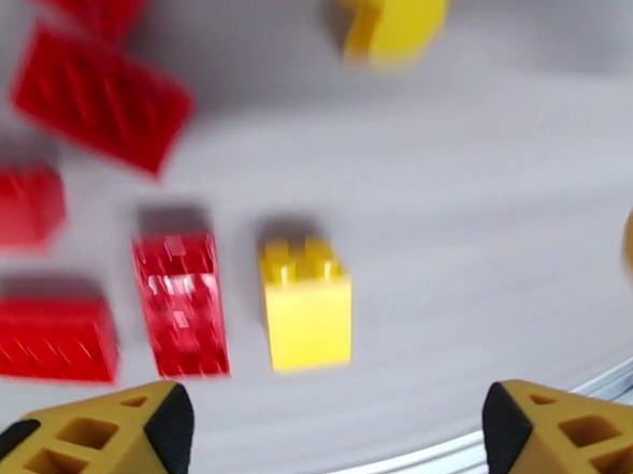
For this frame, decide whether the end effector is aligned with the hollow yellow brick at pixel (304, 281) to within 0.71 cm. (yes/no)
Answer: no
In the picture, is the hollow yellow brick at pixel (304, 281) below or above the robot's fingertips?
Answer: above
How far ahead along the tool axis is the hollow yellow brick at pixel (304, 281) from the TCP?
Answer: approximately 2.7 in
